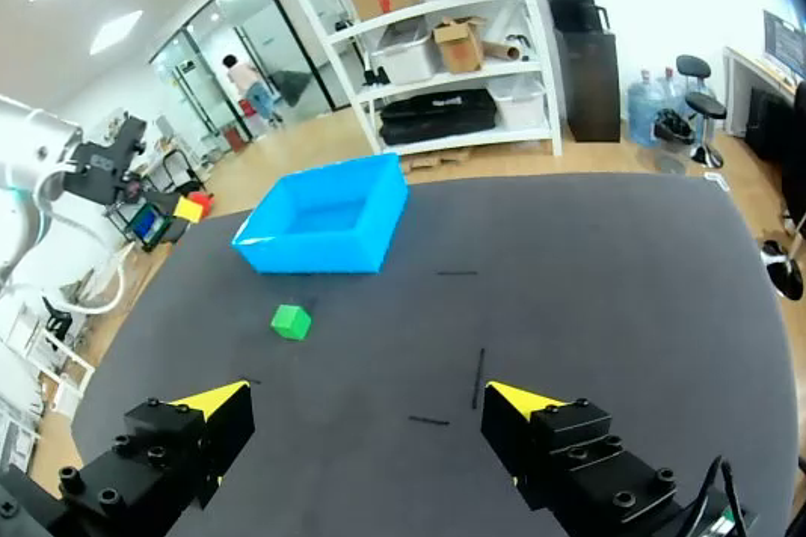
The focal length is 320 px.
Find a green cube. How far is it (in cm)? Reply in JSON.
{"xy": [292, 322], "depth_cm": 35.4}
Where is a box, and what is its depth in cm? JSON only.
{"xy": [308, 257], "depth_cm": 40.6}
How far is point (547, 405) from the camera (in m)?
0.082
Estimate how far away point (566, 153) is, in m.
1.492
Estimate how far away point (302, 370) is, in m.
0.340
